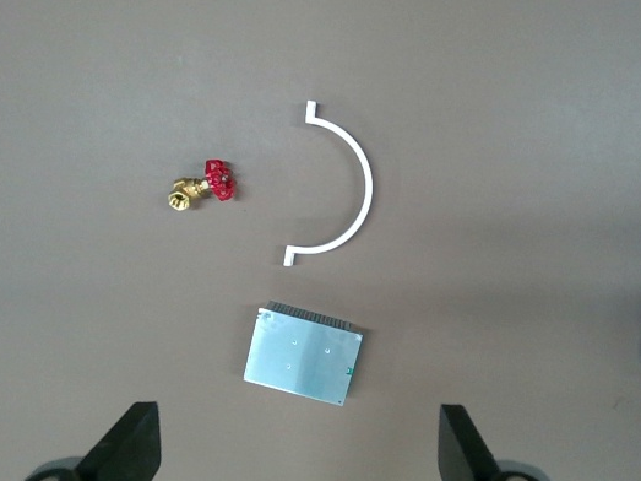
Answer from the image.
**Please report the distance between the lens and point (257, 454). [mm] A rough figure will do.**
649

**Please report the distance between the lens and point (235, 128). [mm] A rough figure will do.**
585

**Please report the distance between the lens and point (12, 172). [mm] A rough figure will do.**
614

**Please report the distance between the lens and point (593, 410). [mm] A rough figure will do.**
604

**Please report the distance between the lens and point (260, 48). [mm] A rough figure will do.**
568

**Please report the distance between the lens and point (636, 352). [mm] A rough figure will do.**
588

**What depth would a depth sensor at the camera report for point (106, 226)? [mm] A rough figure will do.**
616

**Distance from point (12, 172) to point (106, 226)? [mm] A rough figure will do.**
137

